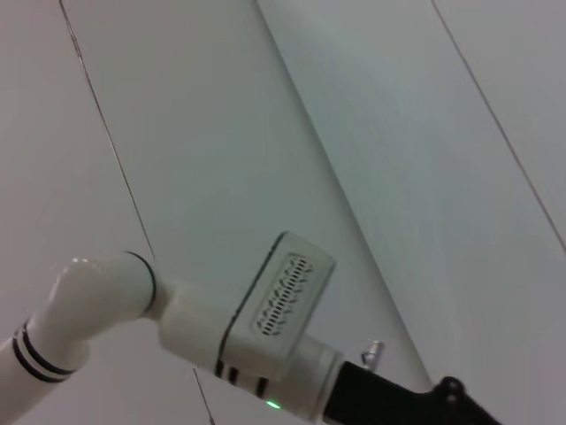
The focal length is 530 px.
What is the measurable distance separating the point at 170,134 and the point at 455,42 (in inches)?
18.18

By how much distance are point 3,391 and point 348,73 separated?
25.04 inches

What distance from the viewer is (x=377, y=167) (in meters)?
0.848

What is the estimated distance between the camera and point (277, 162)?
0.908 metres

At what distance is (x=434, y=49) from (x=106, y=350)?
63.8 cm

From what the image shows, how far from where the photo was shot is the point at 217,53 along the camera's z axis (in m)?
0.931

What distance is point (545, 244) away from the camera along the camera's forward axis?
716 mm

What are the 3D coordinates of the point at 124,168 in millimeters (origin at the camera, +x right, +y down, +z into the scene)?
(-265, -73, 863)

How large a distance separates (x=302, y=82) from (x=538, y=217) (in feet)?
1.417

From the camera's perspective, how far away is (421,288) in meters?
0.834

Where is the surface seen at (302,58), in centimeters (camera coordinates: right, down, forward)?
(2.3, -26.0, 90.2)

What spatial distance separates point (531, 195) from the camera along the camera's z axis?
70.8 centimetres

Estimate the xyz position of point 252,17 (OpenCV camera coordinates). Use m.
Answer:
(-0.064, -0.345, 0.946)

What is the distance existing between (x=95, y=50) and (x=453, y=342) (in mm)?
738

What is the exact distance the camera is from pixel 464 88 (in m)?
0.740

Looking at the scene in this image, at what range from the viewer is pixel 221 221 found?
34.57 inches

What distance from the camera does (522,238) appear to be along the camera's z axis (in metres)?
0.732

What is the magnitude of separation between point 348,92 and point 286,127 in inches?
4.87
